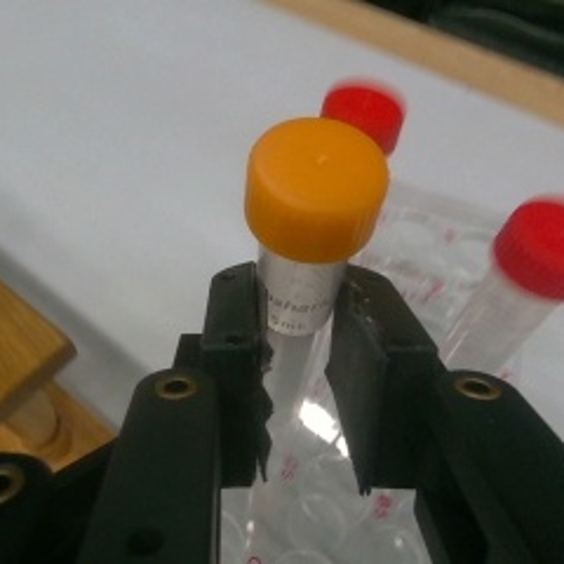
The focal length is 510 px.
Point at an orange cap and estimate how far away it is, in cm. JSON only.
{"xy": [318, 170], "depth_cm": 5.9}
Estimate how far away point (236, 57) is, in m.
0.379
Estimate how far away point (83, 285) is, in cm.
24.9
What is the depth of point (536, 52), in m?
1.616
